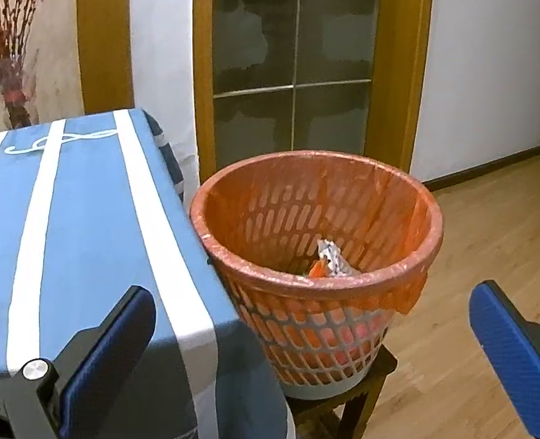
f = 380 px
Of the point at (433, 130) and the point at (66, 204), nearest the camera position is the point at (66, 204).
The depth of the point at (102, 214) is 0.37 meters.
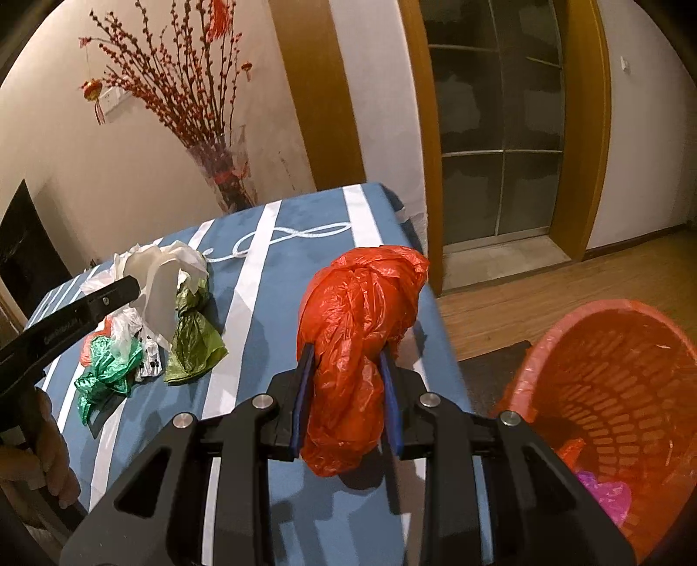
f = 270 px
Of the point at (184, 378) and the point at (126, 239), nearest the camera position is the point at (184, 378).
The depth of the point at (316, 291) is 0.13 meters.
